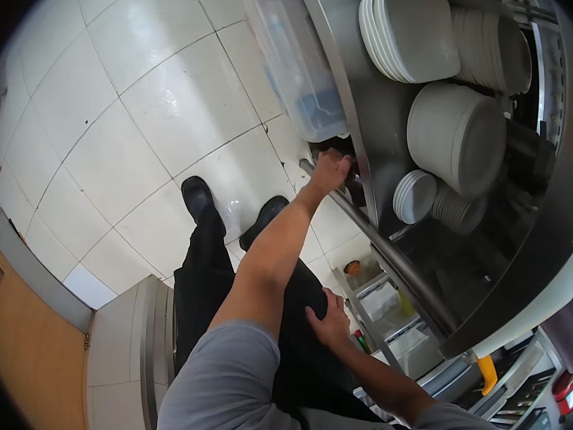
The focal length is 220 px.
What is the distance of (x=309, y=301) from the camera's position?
612 millimetres

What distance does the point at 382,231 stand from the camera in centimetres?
46.1

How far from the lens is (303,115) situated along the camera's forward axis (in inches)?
15.14

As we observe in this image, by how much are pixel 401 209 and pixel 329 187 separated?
0.574 feet

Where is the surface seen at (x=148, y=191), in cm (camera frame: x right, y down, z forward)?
(-53.2, -9.4, 72.8)

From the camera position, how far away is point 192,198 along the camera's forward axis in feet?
2.629

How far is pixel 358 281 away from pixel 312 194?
119.5cm

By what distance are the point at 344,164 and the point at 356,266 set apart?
39.94 inches

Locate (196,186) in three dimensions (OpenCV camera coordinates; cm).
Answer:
(-34.5, -10.9, 79.0)

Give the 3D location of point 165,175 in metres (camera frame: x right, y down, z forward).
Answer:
(-0.463, -0.153, 0.744)

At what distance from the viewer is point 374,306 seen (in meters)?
1.198

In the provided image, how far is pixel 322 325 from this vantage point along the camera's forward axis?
0.490 meters

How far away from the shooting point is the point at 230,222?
929mm

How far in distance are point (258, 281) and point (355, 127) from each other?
29.2 centimetres

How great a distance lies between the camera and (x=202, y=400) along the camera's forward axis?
134 millimetres

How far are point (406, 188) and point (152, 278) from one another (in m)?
1.142

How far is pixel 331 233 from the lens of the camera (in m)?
1.184
